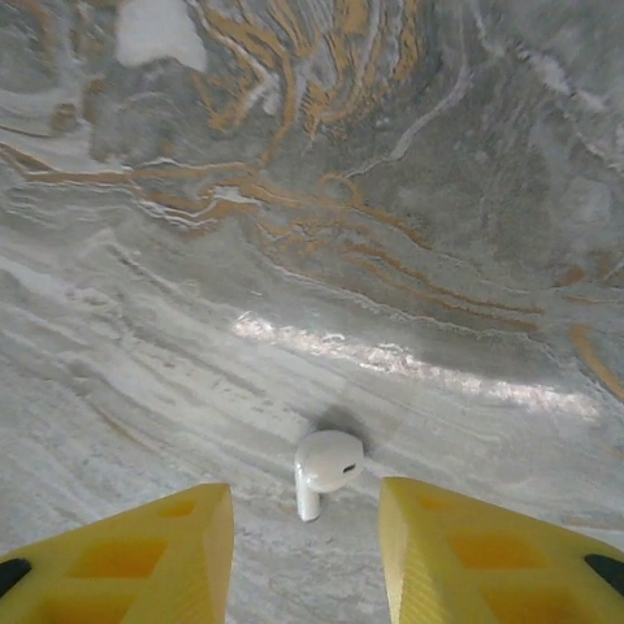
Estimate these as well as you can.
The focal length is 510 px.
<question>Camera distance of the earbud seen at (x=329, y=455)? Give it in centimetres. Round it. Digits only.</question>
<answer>13</answer>
